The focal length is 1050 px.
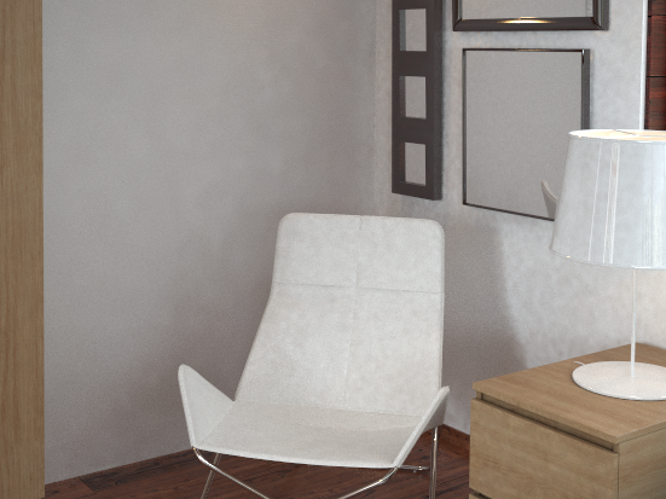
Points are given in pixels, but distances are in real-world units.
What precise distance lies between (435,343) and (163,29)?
4.13ft

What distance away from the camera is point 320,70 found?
3583mm

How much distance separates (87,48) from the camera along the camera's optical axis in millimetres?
3094

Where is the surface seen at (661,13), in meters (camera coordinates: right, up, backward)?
(0.89, 0.63, -2.77)

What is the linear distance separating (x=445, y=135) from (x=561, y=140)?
0.55 metres

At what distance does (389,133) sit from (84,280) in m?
1.16

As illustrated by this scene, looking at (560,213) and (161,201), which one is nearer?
(560,213)

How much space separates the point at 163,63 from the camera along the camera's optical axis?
324cm

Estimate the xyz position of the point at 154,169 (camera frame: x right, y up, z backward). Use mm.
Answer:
(-553, 250, -3286)

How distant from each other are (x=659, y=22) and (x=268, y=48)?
1292 millimetres

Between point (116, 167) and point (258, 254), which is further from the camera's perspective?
point (258, 254)

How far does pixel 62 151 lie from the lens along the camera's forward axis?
10.2 feet

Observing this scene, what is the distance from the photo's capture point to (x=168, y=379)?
3.44 m

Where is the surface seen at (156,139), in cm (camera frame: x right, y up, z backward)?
(-55, 34, -327)

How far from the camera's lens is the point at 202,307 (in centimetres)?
347

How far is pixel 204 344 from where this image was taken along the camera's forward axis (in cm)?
350

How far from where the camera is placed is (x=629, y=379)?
8.21ft

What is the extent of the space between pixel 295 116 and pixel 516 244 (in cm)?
87

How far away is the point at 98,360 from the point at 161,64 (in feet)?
3.01

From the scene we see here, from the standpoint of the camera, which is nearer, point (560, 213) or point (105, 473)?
point (560, 213)

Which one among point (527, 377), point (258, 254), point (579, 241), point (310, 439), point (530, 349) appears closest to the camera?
point (579, 241)

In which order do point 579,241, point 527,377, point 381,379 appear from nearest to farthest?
point 579,241
point 527,377
point 381,379

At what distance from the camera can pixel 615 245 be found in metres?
2.31
